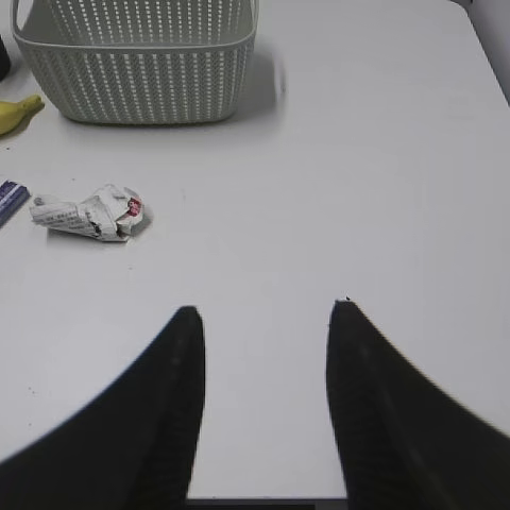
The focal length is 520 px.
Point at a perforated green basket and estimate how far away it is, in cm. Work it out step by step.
Position in the image: (135, 54)
Endpoints: (27, 62), (250, 62)
Size in the image = 250 - 27 = 223 px
Physical size ≈ 18.7 cm
Distance = focal length * physical size / size in the image = 520 * 18.7 / 223 = 43.6 cm
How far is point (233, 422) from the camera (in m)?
0.336
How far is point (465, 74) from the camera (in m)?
0.571
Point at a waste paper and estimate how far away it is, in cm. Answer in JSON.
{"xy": [92, 213], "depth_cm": 40.4}
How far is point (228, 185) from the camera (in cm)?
46.0
